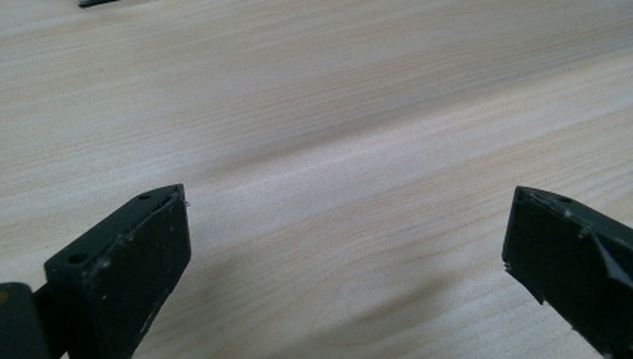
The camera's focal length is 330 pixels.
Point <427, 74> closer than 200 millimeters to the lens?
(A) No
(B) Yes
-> (B)
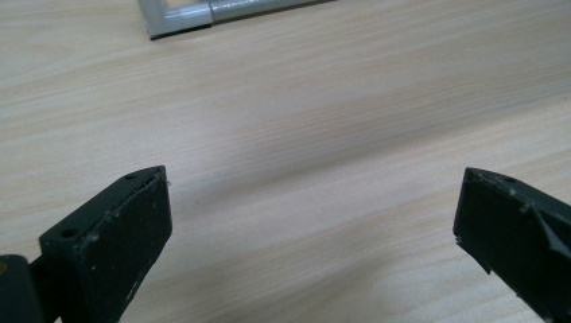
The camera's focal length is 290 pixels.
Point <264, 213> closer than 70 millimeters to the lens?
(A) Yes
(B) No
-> (B)
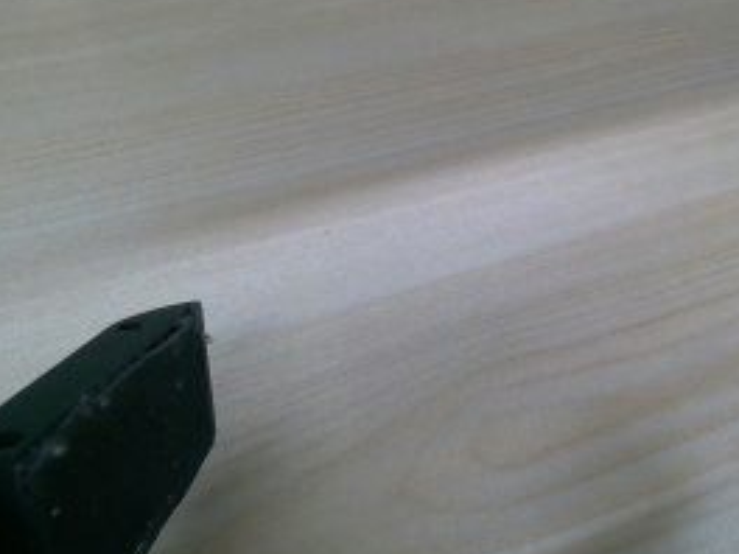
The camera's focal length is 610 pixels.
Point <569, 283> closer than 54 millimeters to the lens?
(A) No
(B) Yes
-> (A)
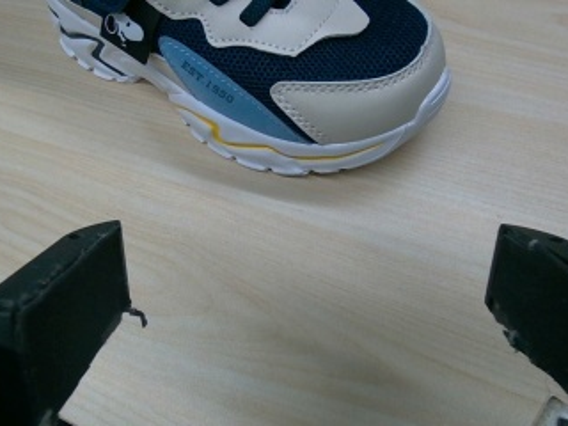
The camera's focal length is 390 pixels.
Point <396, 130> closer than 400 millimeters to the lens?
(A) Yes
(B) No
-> (A)
